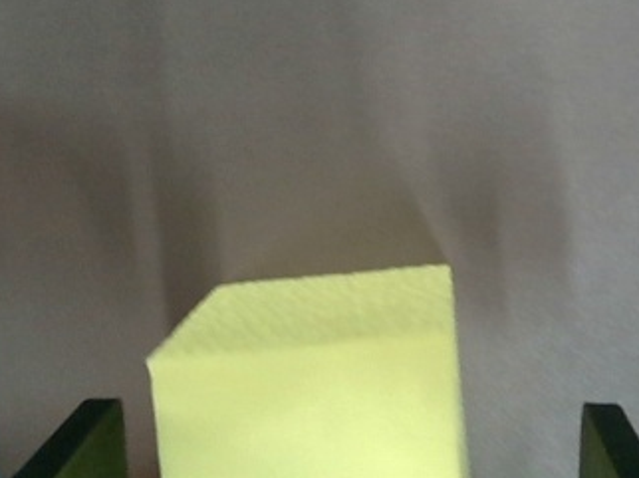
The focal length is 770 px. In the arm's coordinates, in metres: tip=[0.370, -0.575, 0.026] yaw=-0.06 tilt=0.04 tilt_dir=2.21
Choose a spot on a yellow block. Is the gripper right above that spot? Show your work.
Yellow block: pixel (304, 393)
Spot straight below the gripper: (352, 445)
Error right in the image ≈ -0.005 m
Error up in the image ≈ 0.023 m
Image right, in the arm's axes = (cos(yaw), sin(yaw)) = (cos(-0.06), sin(-0.06)) = (0.998, -0.060)
Image up, in the arm's axes = (-sin(yaw), cos(yaw)) = (0.060, 0.998)
Move = error right * image right + error up * image up = -0.005 * (0.998, -0.060) + 0.023 * (0.060, 0.998) = (-0.004, 0.023) m
Target = tip + move = (0.370, -0.575) + (-0.004, 0.023) = (0.366, -0.552) m
Distance to move = sqrt((-0.004)^2 + 0.023^2) = 0.023 m
Lined up (within 0.02 m)? 0.023 >= 0.02, so no
